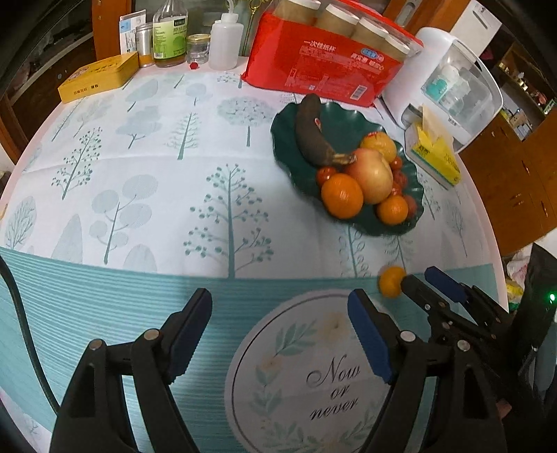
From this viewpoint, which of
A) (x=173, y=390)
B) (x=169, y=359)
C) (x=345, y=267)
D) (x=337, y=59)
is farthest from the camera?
(x=337, y=59)

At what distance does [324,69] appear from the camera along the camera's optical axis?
27.6 cm

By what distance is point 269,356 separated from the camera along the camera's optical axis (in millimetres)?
164

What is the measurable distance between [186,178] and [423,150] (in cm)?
40.6

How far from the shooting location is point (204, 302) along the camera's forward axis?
0.345ft

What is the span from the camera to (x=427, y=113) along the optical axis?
0.973ft

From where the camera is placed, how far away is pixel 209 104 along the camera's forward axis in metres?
0.270

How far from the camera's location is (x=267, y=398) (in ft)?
0.484

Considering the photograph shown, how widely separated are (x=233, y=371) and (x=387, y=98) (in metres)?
0.595

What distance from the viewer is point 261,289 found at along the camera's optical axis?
0.187m

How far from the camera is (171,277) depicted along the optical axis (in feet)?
0.559

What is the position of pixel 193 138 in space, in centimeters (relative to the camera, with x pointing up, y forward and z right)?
(12.3, 23.5, -10.6)

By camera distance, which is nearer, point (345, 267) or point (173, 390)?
point (173, 390)

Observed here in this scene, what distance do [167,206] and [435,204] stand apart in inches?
16.60

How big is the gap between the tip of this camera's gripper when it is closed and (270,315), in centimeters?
6.1

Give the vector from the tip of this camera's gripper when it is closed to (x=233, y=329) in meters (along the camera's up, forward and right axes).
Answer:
(-0.044, 0.037, -0.037)

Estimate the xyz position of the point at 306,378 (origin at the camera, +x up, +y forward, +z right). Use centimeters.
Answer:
(-12.9, 16.2, 2.6)

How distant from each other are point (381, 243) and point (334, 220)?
6.9cm

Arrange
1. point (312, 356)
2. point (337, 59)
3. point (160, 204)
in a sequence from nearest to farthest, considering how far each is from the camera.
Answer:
point (312, 356) < point (160, 204) < point (337, 59)

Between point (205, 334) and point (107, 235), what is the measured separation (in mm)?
138

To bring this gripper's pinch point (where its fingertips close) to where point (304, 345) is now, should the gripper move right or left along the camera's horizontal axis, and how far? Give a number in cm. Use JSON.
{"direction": "right", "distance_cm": 2.5}

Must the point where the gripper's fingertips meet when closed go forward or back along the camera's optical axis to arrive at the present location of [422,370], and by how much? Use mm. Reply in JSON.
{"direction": "back", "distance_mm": 80}

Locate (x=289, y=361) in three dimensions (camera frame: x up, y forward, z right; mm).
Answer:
(-111, 166, 11)

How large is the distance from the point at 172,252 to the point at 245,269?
0.069m

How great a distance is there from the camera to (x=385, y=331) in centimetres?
7.5

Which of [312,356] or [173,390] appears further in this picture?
[312,356]

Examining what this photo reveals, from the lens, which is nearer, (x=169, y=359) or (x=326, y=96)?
(x=169, y=359)
